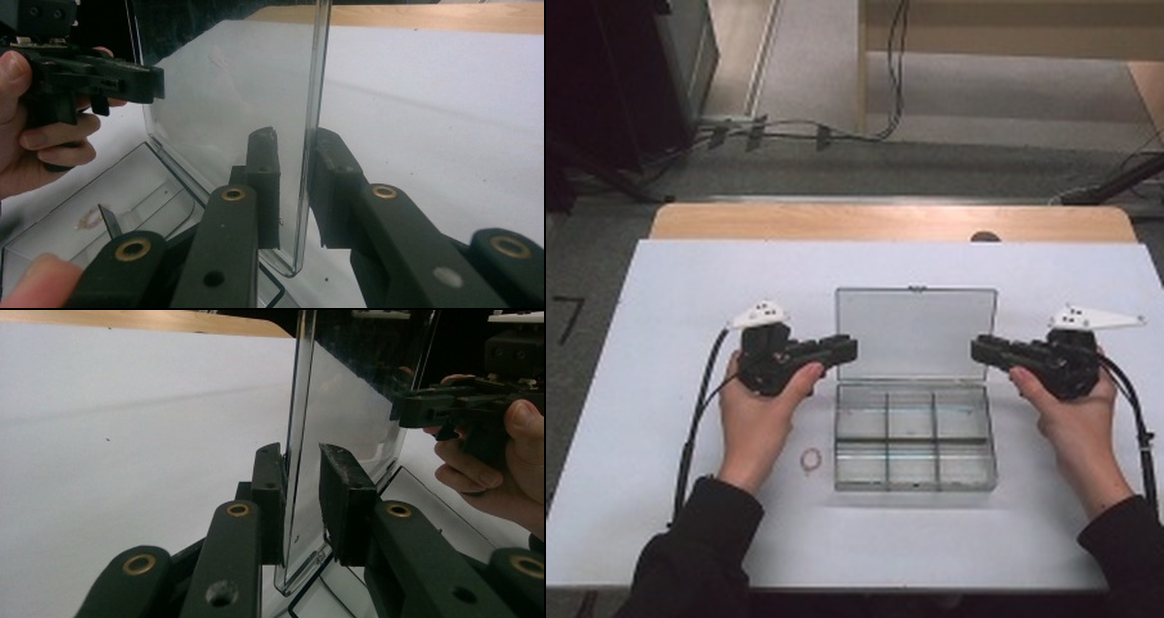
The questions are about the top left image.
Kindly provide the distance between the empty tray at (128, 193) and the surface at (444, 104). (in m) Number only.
0.264

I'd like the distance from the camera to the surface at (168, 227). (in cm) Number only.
21.6

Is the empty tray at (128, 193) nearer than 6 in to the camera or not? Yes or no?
no

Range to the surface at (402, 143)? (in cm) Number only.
19.7

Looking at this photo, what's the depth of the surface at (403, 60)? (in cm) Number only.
26.4

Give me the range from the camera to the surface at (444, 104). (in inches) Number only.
8.2

